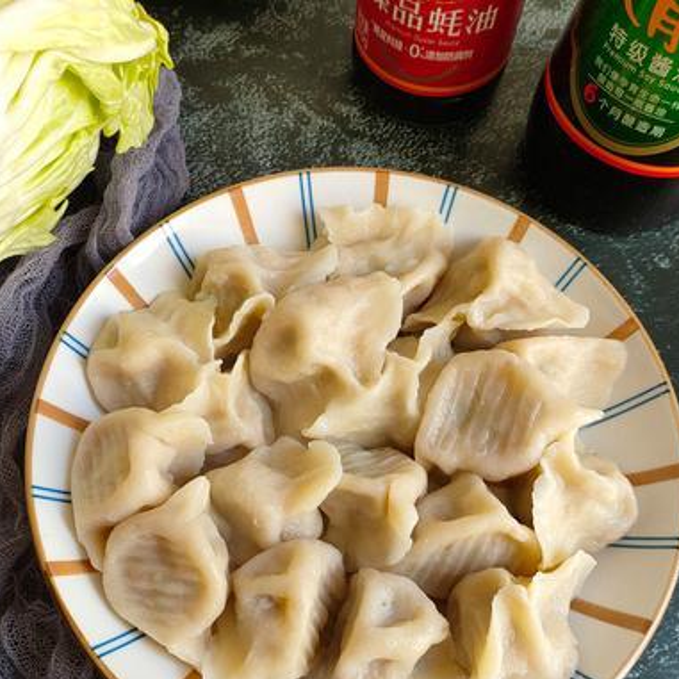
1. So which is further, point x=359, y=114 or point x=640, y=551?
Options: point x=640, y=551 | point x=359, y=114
point x=359, y=114
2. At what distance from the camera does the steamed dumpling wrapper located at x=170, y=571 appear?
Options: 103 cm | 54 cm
54 cm
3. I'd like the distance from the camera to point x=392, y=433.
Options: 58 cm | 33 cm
58 cm
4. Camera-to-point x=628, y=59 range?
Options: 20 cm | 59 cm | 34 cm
59 cm
